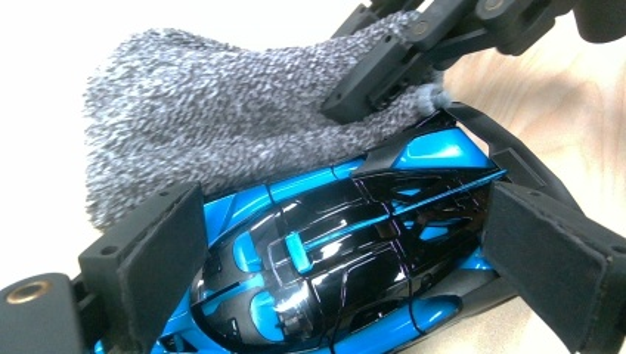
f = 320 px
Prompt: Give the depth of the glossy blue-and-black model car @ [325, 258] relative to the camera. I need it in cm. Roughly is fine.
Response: 9cm

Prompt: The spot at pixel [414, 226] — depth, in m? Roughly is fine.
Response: 0.09m

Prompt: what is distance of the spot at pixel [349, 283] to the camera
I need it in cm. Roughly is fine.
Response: 8cm

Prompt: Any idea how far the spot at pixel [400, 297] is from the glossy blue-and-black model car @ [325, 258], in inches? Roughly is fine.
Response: 1in

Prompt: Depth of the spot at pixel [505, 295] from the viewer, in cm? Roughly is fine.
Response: 9cm

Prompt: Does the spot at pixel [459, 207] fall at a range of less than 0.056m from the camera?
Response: Nope

